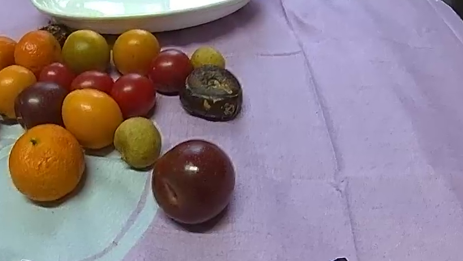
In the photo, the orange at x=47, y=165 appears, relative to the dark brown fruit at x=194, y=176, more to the left.
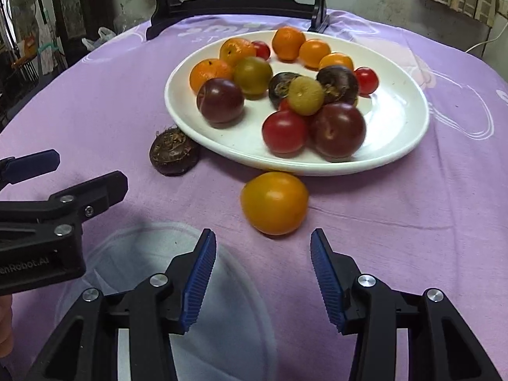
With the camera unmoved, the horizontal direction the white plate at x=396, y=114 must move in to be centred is left.
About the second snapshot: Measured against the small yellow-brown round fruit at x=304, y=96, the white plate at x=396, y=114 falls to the right in the image.
